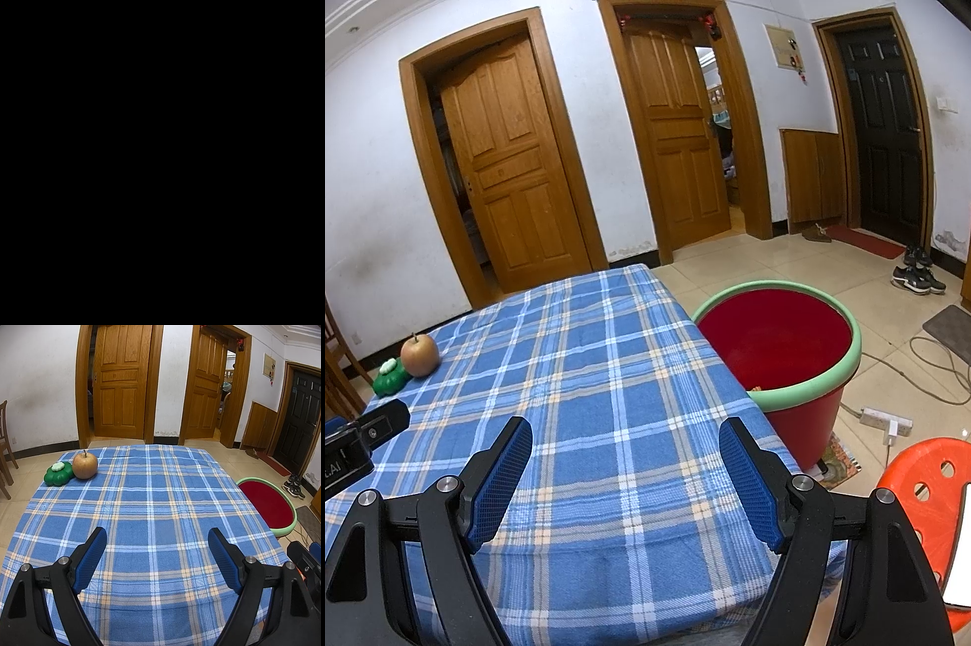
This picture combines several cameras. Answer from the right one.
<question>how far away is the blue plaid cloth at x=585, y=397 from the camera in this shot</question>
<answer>about 29.9 cm</answer>
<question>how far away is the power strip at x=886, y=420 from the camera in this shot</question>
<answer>about 68.0 cm</answer>
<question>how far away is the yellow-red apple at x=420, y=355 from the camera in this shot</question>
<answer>about 37.4 cm</answer>
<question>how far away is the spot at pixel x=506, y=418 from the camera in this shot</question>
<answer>about 28.6 cm</answer>
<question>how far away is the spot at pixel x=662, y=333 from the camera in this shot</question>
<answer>about 37.4 cm</answer>
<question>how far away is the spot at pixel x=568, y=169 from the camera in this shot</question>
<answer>about 171.0 cm</answer>
